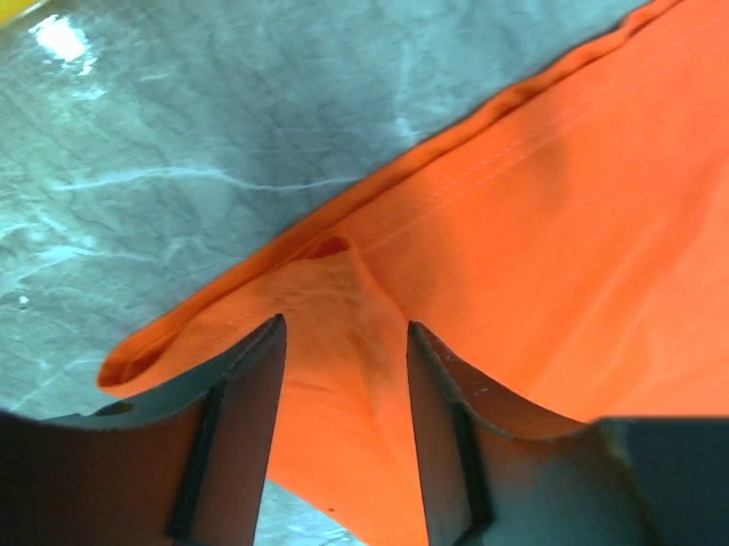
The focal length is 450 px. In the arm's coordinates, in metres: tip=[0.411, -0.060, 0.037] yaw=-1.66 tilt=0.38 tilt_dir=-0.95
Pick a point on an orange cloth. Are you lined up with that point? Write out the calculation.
Orange cloth: pixel (553, 233)
Where the gripper would land: (330, 289)
Offset right in the picture ≈ 0.092 m
Offset up in the picture ≈ 0.010 m
Picture right, in the arm's axes = (cos(yaw), sin(yaw)) = (cos(-1.66), sin(-1.66)) = (-0.089, -0.996)
Picture up, in the arm's axes = (-sin(yaw), cos(yaw)) = (0.996, -0.089)
Move = offset right × picture right + offset up × picture up = 0.092 × (-0.089, -0.996) + 0.010 × (0.996, -0.089) = (0.002, -0.093) m
New position = tip + move = (0.411, -0.060) + (0.002, -0.093) = (0.413, -0.153) m
Length of the move = √(0.002² + (-0.093)²) = 0.093 m
Lined up (within 0.02 m)? 0.093 ≥ 0.02, so no
